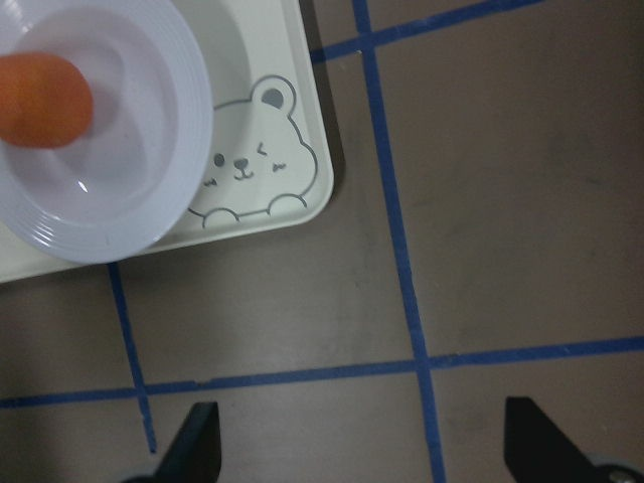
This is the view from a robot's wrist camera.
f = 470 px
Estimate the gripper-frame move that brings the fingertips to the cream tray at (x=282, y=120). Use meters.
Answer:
Move 0.044 m left, 0.127 m up and 0.208 m forward.
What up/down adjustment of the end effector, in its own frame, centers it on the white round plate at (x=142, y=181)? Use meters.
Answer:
It's 0.081 m up in the gripper's frame.
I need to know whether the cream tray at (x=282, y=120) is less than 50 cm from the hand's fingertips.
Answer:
yep
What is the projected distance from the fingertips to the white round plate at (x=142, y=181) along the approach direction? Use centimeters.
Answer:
Still 22.2 cm.
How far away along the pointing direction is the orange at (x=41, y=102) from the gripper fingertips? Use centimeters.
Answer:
That'd be 17.8 cm.
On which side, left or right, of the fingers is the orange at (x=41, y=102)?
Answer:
left
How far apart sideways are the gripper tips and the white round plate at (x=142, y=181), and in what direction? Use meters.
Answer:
I'd say 0.157 m left.
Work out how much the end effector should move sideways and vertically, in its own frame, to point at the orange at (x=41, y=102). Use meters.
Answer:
To line the gripper up with the orange at (x=41, y=102) in its own frame, it should move 0.208 m left and 0.135 m up.
